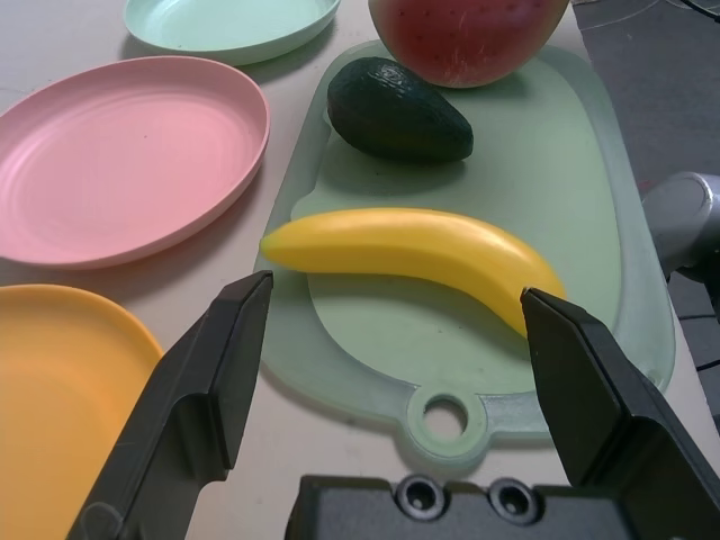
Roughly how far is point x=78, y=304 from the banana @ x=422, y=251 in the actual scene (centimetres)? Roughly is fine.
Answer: 16 centimetres
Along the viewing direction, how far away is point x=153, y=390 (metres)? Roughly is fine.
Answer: 0.08 metres
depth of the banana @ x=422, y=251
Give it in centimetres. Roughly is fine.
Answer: 20 centimetres
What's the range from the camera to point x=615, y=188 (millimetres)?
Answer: 253 millimetres
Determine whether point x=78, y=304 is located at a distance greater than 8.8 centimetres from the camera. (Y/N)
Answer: Y
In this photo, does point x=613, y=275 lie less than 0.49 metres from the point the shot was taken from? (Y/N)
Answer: Y
